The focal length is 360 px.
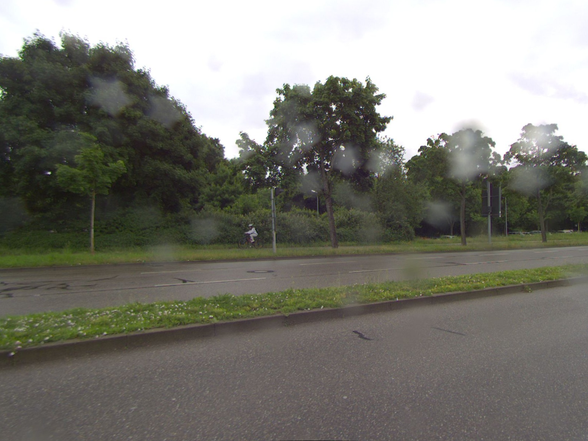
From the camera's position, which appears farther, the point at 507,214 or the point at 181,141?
the point at 507,214

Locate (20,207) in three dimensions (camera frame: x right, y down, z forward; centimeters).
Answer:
(-1542, -71, 2157)

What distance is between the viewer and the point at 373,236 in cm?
3036

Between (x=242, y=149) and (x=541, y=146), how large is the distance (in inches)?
1129

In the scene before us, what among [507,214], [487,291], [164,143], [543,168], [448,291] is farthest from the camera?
[507,214]

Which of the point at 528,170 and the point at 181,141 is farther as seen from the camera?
the point at 528,170

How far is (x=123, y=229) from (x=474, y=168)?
80.6 feet

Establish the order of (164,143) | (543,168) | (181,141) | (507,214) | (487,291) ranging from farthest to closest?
(507,214), (543,168), (181,141), (164,143), (487,291)

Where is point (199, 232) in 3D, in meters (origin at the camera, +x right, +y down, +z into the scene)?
(-6.12, 0.77, 23.94)

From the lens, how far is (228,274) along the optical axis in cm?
1080

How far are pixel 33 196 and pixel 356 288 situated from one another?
79.4 feet

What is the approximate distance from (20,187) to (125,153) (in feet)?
20.0

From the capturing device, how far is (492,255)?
17652 mm

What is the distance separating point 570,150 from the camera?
31523mm

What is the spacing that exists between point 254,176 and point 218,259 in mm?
5523

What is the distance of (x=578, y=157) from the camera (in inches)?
1254

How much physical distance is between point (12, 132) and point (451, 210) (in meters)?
53.0

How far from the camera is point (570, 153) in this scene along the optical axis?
1229 inches

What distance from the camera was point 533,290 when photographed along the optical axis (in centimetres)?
778

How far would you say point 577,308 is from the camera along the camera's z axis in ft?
20.0

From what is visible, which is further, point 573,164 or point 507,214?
point 507,214

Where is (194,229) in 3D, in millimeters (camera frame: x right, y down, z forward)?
(-6475, 537, 24154)

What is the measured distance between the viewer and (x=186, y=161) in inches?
979
